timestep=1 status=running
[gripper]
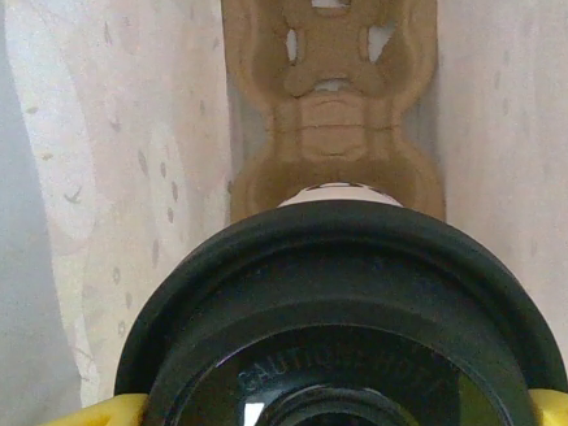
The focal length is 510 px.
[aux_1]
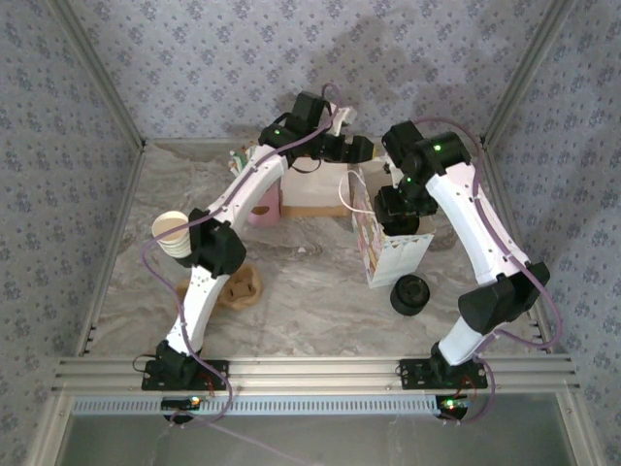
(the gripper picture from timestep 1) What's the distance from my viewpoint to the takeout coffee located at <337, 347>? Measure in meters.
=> 0.079 meters
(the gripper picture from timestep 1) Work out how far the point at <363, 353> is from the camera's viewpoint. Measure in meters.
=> 0.079 meters
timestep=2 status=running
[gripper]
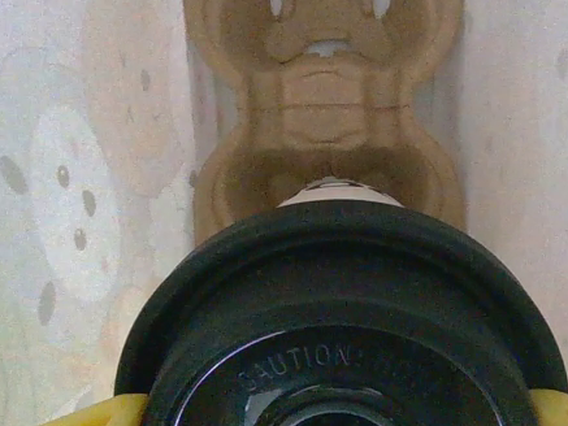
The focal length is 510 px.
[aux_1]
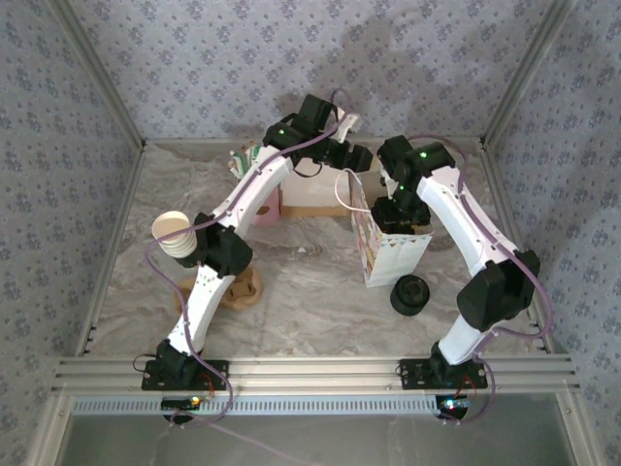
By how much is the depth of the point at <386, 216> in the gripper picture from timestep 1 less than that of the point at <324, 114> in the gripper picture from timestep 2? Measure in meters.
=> 0.129 meters
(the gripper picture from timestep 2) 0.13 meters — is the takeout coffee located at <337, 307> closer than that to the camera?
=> Yep
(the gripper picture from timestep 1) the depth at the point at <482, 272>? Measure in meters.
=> 0.087 meters
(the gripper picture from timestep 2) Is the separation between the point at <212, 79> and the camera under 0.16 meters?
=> Nope
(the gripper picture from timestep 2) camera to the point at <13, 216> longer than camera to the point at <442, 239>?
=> Yep
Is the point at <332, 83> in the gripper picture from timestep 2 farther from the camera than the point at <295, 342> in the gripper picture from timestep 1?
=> Yep
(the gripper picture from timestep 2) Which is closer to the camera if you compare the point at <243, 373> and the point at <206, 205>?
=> The point at <243, 373>
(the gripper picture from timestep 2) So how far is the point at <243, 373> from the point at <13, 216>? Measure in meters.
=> 0.059 meters
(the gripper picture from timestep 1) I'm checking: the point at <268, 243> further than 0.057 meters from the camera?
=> Yep
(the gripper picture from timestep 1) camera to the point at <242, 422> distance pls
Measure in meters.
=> 0.083 meters
